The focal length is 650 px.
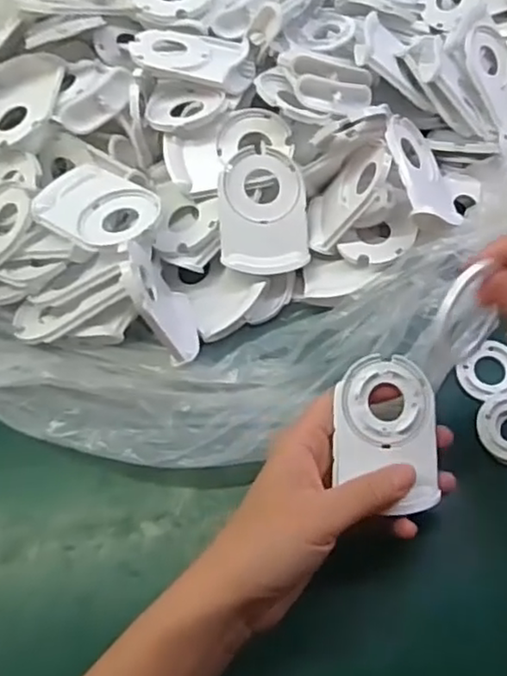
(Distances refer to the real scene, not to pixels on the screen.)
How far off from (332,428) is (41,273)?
0.225m

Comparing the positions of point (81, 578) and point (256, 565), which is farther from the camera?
point (81, 578)

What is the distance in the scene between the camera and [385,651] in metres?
0.359

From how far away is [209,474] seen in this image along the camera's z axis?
42.2 centimetres

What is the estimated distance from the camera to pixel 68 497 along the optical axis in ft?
1.396

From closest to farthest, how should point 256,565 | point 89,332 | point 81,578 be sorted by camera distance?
point 256,565 → point 81,578 → point 89,332

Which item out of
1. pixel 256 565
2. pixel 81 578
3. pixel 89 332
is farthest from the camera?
pixel 89 332

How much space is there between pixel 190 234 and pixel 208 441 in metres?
0.141

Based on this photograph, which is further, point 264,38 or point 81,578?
point 264,38

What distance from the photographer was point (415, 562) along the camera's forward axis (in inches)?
14.92

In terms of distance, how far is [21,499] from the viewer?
0.430 m

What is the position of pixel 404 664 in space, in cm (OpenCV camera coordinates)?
(8.5, 17.8, 35.6)

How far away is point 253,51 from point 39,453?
1.007 feet

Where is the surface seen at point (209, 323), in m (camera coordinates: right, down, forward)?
(-0.026, -0.010, 0.450)

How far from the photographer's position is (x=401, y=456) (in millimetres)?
347

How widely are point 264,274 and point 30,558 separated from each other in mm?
215

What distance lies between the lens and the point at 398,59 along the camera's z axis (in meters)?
0.463

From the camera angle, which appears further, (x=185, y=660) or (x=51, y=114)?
(x=51, y=114)

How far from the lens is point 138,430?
0.414 metres

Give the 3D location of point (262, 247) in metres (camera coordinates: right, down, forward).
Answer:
(0.009, -0.062, 0.444)

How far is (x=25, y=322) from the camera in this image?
1.508 feet

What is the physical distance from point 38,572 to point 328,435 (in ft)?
0.602

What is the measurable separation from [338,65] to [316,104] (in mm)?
35
